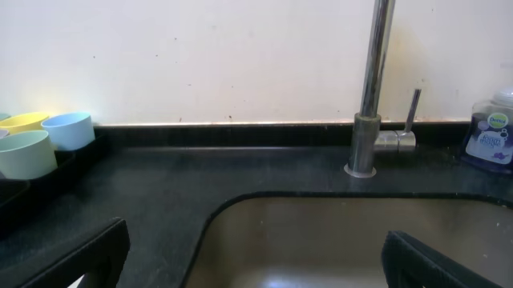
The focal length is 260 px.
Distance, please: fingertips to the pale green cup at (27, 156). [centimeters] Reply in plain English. It measures 43.9 cm.
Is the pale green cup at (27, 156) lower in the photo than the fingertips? No.
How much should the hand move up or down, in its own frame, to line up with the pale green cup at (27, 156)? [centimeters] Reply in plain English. The gripper should go 11.7 cm down.
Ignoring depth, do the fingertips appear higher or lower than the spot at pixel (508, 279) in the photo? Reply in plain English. In the photo, the fingertips appear higher than the spot at pixel (508, 279).
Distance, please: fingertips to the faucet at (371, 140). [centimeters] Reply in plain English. It measures 35.3 cm.
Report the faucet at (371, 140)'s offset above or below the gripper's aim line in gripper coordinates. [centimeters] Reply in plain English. Move 10.5 cm down.
